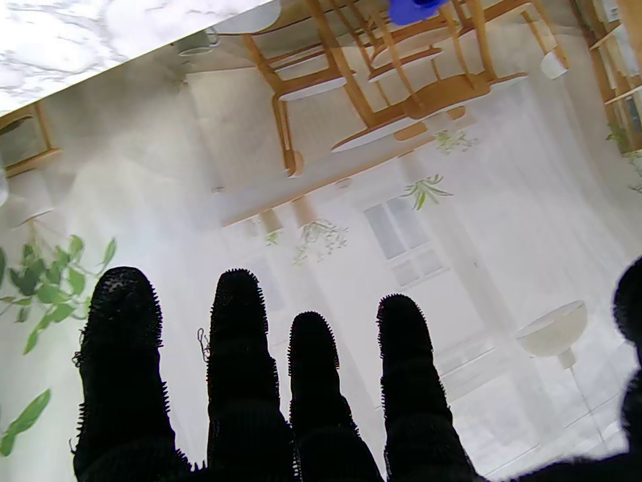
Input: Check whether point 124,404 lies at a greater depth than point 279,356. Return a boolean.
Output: False
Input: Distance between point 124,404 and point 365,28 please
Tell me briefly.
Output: Approximately 73.5 centimetres.
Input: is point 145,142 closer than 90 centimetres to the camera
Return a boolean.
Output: True
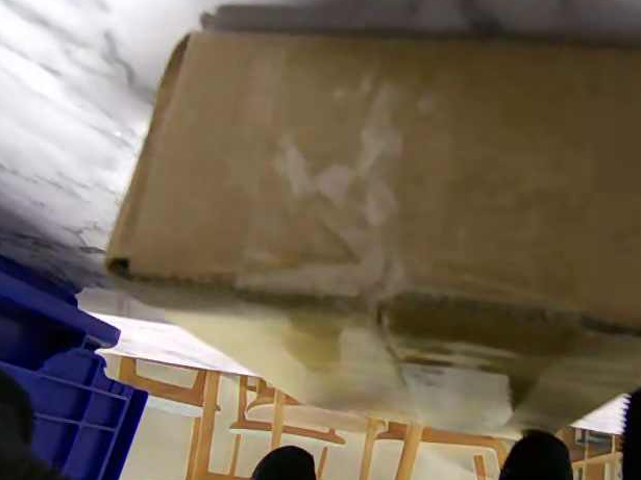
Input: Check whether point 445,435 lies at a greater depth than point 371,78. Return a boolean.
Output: True
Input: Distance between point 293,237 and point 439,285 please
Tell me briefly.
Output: Approximately 1.8 centimetres.
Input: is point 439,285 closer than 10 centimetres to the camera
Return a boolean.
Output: True
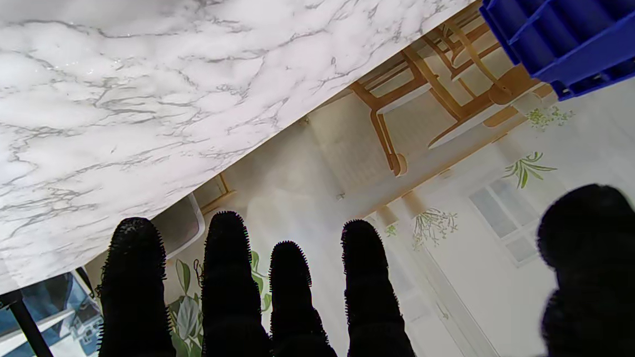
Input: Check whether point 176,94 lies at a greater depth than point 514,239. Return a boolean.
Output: False
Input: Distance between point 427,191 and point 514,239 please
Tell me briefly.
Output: Approximately 17.2 centimetres.
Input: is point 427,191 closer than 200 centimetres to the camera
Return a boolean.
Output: True
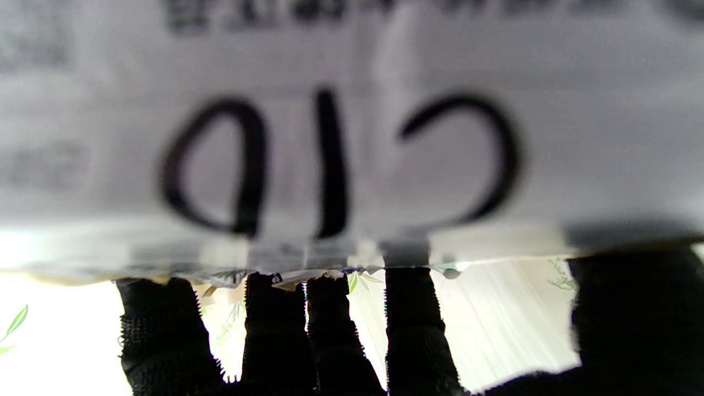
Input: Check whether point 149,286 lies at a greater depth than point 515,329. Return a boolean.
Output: False
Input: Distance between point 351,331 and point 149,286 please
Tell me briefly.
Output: Approximately 7.1 centimetres.
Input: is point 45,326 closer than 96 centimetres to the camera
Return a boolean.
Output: True
